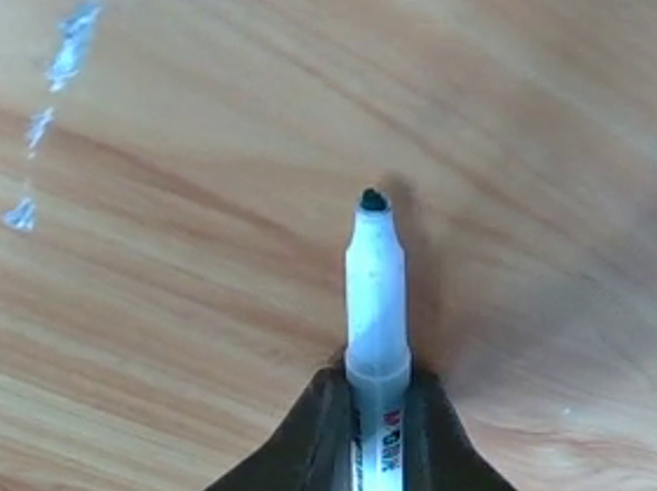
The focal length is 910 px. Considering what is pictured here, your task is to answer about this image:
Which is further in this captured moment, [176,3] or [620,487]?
[620,487]

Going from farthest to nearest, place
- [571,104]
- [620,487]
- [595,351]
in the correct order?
[620,487] > [595,351] > [571,104]

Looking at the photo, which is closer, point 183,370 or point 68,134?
point 68,134

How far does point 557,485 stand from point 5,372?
0.10m

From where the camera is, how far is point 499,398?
0.484ft

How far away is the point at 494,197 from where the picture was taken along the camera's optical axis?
0.12 metres

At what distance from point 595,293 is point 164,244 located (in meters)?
0.06

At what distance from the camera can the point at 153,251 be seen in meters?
0.14

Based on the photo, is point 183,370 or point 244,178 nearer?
point 244,178

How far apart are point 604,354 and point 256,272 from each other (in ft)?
0.18

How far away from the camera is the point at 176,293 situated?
0.14m

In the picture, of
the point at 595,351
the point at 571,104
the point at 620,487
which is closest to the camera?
the point at 571,104

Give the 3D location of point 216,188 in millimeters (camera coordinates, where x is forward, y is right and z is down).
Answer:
(127, -15, -8)

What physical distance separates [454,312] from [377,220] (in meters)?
0.02

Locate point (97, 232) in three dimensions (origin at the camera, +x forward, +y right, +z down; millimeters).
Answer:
(137, -33, -2)

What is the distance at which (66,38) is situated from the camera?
4.52 inches

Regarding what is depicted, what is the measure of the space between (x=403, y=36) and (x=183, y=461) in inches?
4.04

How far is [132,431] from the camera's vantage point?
0.17 meters

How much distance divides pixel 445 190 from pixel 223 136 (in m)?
0.03

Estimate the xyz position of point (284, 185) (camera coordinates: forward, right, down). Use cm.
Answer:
(12.5, -0.6, -0.8)

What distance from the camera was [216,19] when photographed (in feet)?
0.36

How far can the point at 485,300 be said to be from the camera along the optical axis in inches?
5.23

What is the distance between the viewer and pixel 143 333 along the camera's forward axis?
0.495 feet
